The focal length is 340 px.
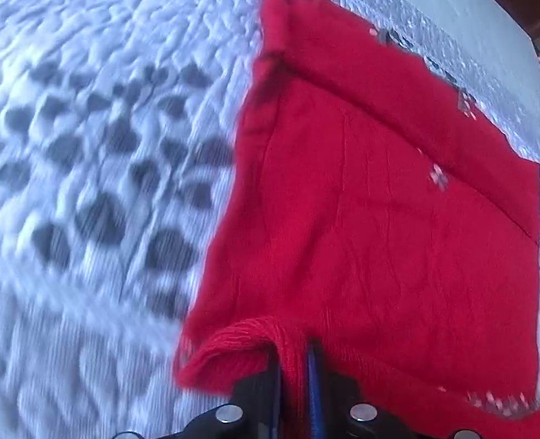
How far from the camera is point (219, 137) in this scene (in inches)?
8.63

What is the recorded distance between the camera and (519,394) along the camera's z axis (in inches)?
10.25

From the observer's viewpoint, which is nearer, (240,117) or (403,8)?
(240,117)

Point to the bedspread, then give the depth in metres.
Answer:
[47, 161], 0.154 metres

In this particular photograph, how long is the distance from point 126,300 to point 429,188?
28.5 cm

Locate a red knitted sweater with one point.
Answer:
(377, 228)

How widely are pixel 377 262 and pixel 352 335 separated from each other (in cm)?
6.0

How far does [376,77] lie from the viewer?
330 millimetres

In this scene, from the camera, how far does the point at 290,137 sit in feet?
0.794

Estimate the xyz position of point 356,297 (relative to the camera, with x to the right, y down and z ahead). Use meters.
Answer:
(0.057, 0.051, 0.211)

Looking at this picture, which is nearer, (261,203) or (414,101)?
(261,203)

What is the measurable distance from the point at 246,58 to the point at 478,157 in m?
0.317

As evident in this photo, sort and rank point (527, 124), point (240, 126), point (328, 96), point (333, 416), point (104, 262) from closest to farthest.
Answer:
point (333, 416)
point (104, 262)
point (240, 126)
point (328, 96)
point (527, 124)

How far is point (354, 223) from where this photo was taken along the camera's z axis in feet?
0.778

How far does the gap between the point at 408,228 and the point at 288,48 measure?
0.627 ft

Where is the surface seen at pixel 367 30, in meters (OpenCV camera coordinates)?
(0.124, -0.257, 0.387)

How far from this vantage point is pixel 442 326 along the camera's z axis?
0.784ft

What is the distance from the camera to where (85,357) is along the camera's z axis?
131mm

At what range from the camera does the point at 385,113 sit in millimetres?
311
